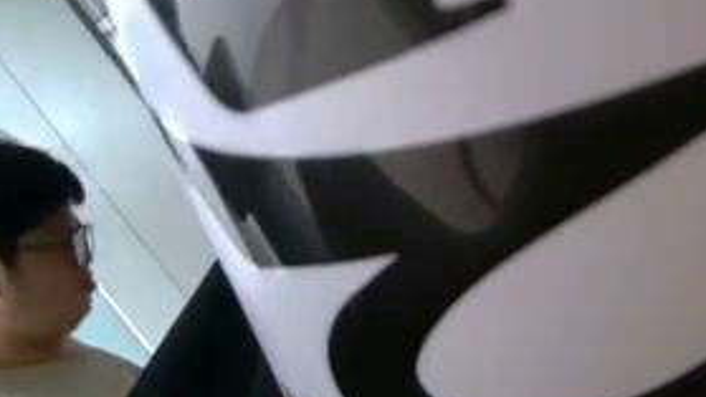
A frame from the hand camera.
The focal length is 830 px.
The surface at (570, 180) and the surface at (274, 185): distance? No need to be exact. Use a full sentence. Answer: The distance of the surface at (570, 180) from the surface at (274, 185) is about 2 cm.
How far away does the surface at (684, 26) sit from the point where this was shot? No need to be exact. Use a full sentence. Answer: Relative to the camera, the surface at (684, 26) sits at a depth of 4 cm.
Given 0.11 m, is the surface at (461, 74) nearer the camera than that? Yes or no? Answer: yes
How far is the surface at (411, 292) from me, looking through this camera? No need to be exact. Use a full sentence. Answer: The range from the camera to the surface at (411, 292) is 6 cm.
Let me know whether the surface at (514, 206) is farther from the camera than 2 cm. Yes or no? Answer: yes
